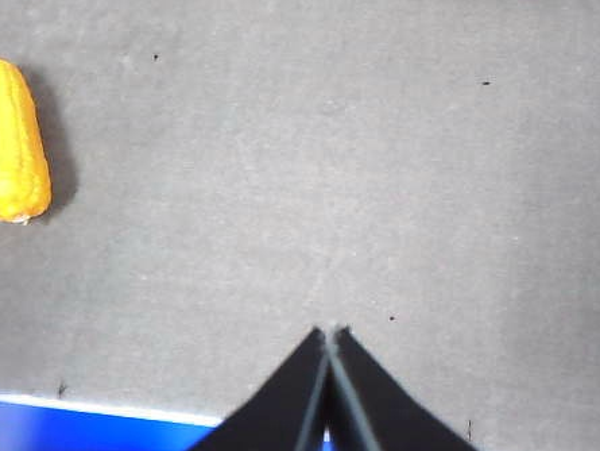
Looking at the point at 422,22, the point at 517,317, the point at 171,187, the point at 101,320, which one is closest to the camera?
the point at 517,317

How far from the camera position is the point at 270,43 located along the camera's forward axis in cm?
46.2

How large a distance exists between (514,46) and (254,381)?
0.300 meters

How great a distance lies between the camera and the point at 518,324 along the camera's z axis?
36.6 centimetres

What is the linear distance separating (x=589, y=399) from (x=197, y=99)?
32.7 centimetres

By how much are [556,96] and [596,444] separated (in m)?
0.231

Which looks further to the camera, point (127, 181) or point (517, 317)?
point (127, 181)

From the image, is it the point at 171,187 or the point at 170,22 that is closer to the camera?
the point at 171,187

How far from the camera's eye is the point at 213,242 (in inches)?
16.00

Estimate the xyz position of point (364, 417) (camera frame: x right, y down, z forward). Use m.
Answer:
(0.010, 0.029, 0.090)

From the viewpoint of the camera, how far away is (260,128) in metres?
0.435

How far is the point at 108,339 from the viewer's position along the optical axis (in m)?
0.390

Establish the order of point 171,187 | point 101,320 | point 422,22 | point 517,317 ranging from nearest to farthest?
1. point 517,317
2. point 101,320
3. point 171,187
4. point 422,22

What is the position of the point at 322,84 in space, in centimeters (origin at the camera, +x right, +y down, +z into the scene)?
(1.7, -10.3, 44.4)

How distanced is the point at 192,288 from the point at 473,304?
0.588 ft

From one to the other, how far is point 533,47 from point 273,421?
1.380ft

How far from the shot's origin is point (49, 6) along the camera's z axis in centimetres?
49.6

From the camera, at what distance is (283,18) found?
469mm

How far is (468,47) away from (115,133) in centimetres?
26.4

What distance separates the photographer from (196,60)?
0.462m

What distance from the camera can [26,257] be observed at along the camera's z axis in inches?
16.40

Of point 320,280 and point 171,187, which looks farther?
point 171,187

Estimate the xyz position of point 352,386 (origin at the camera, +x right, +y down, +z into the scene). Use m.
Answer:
(0.009, 0.027, 0.100)
